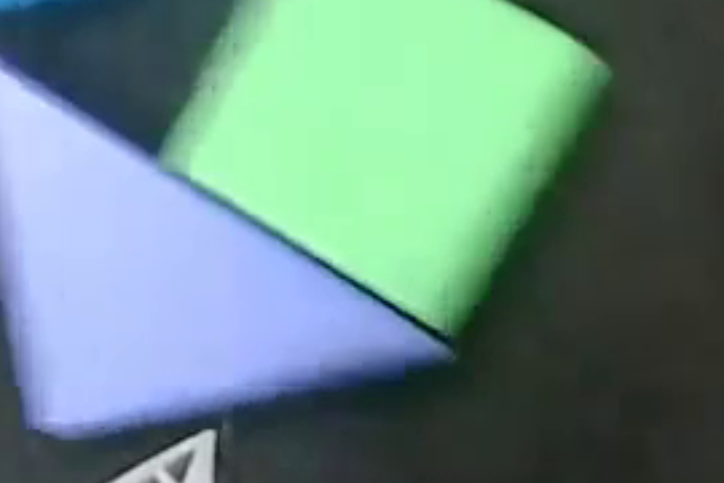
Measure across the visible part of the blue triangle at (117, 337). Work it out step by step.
Real size ≈ 3.2 cm
Opposite edges: (57, 433), (205, 197)
Apparent size = √((205 − 57)² + (433 − 197)²) = 279 px
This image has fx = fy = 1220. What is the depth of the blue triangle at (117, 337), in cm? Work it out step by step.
Depth = focal length × real size / apparent size = 1220 × 3.2 / 279 = 14.0 cm
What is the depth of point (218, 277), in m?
0.137
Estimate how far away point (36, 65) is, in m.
0.155
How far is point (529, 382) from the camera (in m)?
0.140
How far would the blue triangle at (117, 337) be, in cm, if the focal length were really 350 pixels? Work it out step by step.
Depth = focal length × real size / apparent size = 350 × 3.2 / 279 = 4.0 cm
